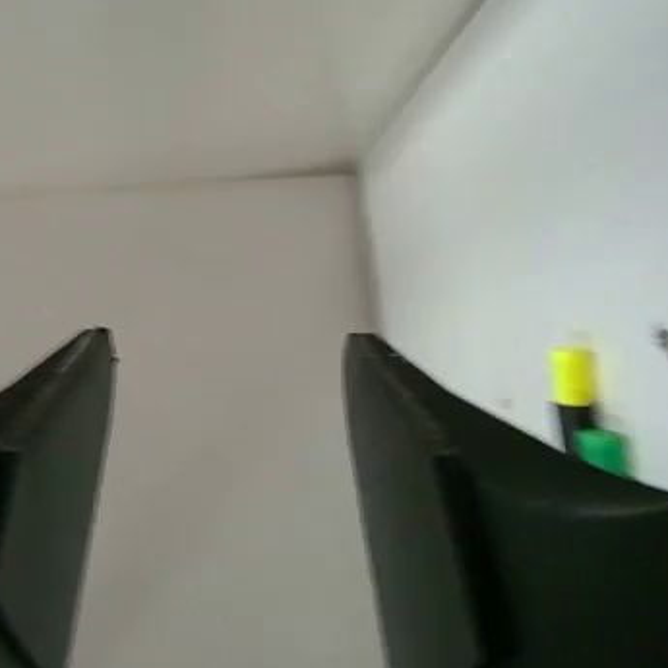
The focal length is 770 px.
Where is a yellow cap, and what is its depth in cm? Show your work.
Position in the image: (574, 368)
Edges: (574, 349), (574, 405)
Size in the image = 405 − 349 = 56 px
Real size ≈ 3.2 cm
Depth = focal length × real size ÷ size in the image = 770 × 3.2 ÷ 56 = 44.0 cm
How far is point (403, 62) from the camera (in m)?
0.66
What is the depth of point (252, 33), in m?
0.60
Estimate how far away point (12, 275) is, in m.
0.84
